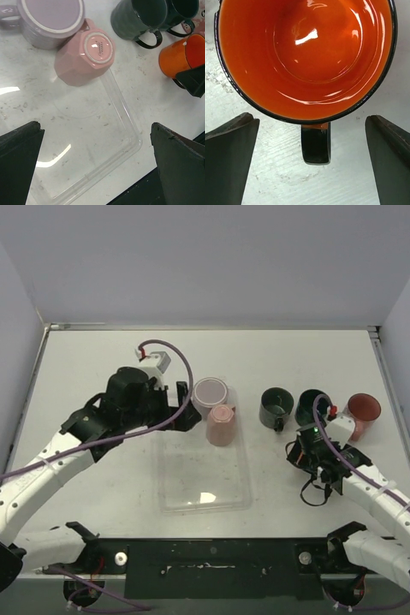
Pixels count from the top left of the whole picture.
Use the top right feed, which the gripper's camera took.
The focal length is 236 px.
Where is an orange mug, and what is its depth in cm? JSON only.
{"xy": [306, 41], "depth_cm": 18.5}
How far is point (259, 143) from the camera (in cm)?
21.5
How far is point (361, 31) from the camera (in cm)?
17.6
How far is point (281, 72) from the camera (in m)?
0.174
